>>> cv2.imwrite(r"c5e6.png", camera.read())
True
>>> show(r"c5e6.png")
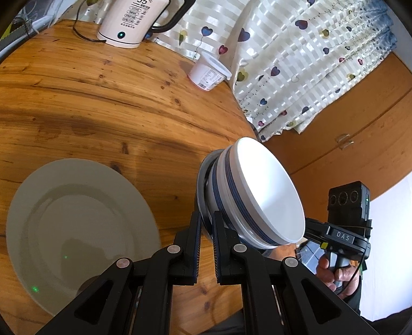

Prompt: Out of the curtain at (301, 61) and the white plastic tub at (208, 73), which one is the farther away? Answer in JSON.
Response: {"estimate": "curtain"}

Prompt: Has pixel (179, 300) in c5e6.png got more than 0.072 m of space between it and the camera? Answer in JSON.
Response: {"estimate": true}

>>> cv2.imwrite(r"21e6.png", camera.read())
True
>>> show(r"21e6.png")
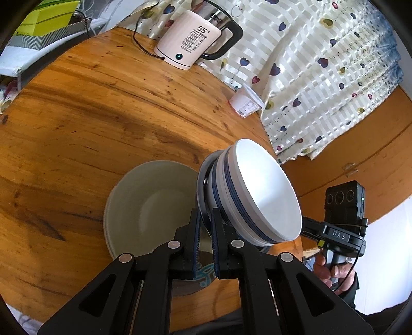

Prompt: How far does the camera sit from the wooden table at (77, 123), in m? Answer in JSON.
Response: {"estimate_m": 0.148}

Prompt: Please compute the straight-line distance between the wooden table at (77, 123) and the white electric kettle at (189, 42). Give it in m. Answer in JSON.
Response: {"estimate_m": 0.377}

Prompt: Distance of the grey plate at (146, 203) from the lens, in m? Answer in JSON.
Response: {"estimate_m": 0.149}

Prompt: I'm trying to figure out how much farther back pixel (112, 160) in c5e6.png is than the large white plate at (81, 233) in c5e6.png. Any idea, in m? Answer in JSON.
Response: {"estimate_m": 0.070}

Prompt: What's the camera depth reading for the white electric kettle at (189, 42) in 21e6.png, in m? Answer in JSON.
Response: {"estimate_m": 0.335}

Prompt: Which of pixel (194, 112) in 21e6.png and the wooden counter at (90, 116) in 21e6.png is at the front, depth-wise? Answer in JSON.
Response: {"estimate": "wooden counter at (90, 116) in 21e6.png"}

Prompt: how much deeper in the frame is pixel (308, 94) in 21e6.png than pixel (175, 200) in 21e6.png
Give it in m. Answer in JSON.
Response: {"estimate_m": 0.568}

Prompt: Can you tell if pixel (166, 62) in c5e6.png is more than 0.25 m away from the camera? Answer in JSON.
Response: {"estimate": true}

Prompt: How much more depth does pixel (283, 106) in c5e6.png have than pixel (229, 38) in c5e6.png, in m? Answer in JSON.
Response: {"estimate_m": 0.375}

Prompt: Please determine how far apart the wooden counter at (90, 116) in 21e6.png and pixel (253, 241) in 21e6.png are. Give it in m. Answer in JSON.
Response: {"estimate_m": 0.246}

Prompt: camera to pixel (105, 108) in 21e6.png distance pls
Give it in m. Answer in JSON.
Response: {"estimate_m": 0.188}

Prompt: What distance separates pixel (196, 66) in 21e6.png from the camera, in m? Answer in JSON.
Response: {"estimate_m": 0.523}

